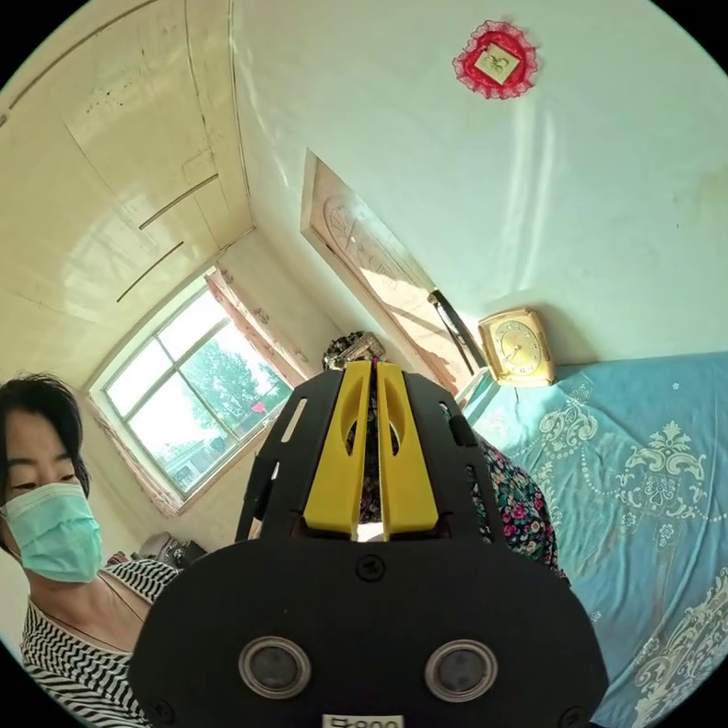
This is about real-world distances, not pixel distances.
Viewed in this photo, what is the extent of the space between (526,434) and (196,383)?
359.8cm

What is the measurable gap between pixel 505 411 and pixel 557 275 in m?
0.60

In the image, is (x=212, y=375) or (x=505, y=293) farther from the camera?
(x=212, y=375)

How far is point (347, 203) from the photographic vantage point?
5.221ft

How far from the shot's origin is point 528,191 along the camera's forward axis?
0.63 meters

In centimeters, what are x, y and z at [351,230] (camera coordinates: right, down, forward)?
(-9.8, -99.5, 179.8)

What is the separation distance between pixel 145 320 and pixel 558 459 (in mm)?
4099

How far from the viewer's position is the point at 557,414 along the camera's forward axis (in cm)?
77.0

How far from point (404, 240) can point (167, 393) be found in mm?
3480

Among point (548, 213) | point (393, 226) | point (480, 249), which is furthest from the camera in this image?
point (393, 226)

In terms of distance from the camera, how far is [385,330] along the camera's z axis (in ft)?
7.54

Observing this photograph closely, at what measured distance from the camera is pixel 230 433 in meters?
3.11

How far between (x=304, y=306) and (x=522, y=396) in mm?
2759

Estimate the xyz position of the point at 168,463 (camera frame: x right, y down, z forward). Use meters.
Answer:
(-2.729, 1.357, 2.836)

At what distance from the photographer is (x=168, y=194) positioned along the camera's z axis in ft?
5.21

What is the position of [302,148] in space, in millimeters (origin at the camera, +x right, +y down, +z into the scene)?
(-420, -1443, 1370)

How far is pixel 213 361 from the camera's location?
3116mm

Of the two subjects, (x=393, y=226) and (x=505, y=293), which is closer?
(x=505, y=293)

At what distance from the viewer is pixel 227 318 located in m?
3.16

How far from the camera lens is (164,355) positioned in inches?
116.78

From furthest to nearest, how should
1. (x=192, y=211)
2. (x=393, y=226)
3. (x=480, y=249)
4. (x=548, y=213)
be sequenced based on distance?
1. (x=192, y=211)
2. (x=393, y=226)
3. (x=480, y=249)
4. (x=548, y=213)

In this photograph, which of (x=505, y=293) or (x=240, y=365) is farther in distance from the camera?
(x=240, y=365)

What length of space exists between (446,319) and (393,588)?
60.49 inches
